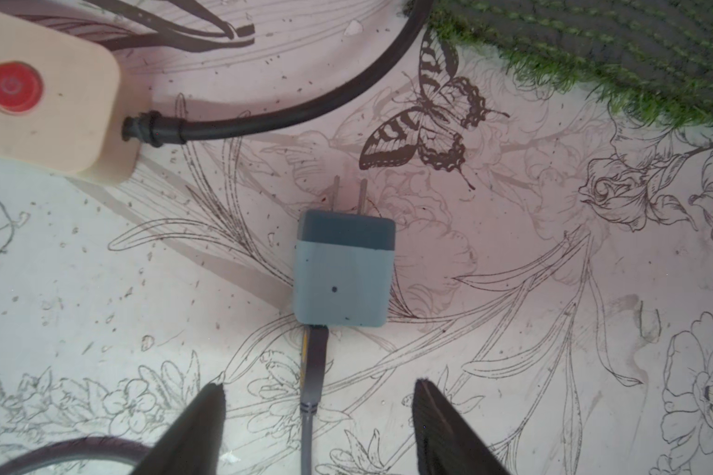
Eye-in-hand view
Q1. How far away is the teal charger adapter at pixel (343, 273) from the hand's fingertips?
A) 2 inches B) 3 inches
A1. A

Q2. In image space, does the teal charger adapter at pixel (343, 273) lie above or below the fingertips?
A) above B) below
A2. A

